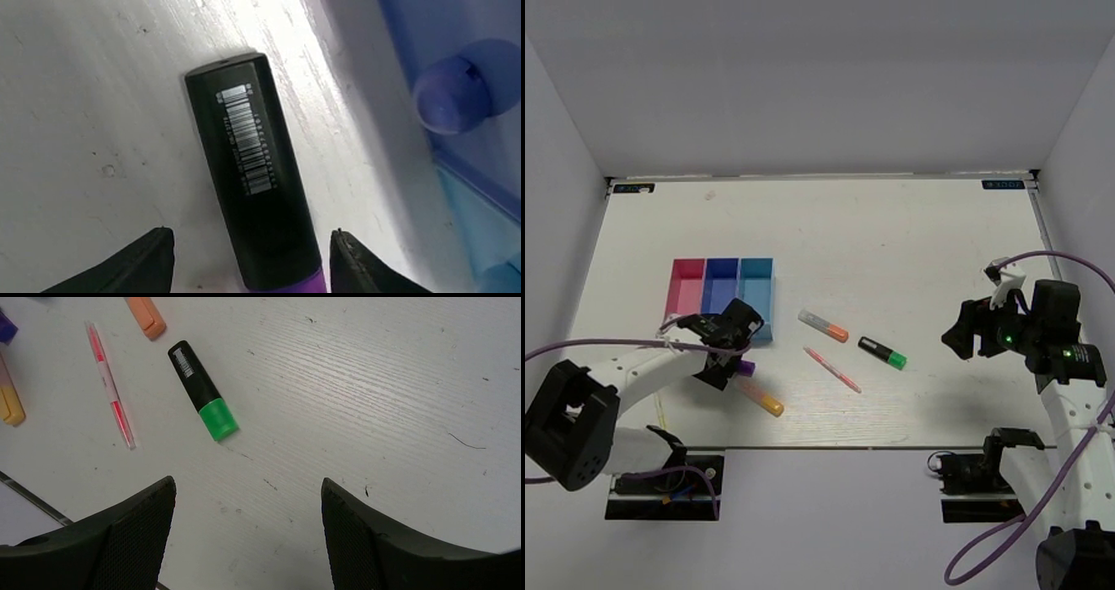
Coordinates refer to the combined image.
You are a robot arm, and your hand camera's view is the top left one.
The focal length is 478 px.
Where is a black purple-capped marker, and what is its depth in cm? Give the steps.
Location: (257, 200)
Opposite edges: (224, 218), (304, 195)
Size in pixels = sqrt((304 - 224)^2 + (218 - 195)^2) = 83 px
Physical size ≈ 2.5 cm
Distance from the camera = focal length * physical size / size in pixels = 478 * 2.5 / 83 = 14.4 cm
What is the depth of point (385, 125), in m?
0.158
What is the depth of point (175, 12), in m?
0.130
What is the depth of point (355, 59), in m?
0.146
